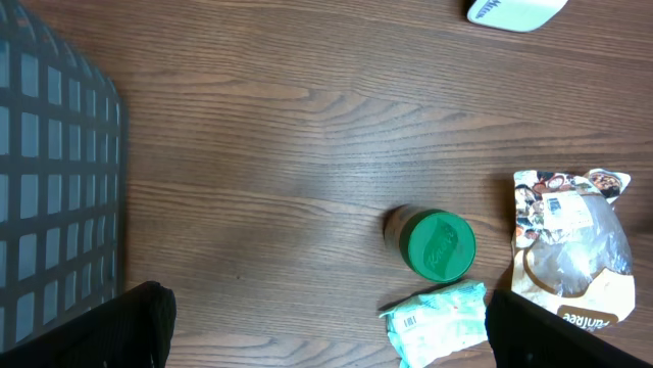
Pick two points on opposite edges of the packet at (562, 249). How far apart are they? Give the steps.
Actual size: about 13.3 cm
Endpoints: (513, 249), (630, 249)
Size in the image = 630 - 513 = 117 px
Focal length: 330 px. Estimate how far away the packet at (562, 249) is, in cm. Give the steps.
Depth = focal length * actual size / size in the image = 330 * 13.3 / 117 = 37.5 cm
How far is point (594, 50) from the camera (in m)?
0.402
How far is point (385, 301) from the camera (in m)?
0.385
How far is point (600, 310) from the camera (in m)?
0.363
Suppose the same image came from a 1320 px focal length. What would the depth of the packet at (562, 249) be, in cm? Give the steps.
Depth = focal length * actual size / size in the image = 1320 * 13.3 / 117 = 150.1 cm
